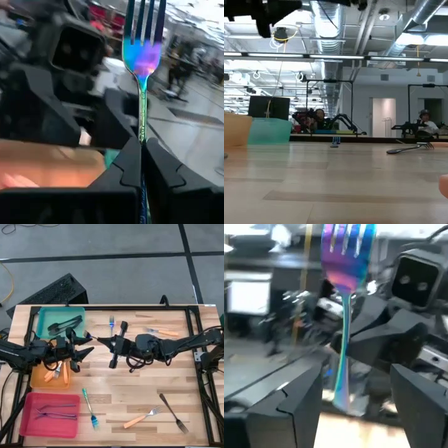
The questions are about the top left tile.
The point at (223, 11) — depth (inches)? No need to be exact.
179 in
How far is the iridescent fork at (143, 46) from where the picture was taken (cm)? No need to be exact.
12 cm
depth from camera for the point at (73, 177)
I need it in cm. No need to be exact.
51 cm
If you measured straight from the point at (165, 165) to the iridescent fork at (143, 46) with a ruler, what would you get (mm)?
74 mm
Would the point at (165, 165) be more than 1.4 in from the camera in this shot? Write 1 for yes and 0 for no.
1
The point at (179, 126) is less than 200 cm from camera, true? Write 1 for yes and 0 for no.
0
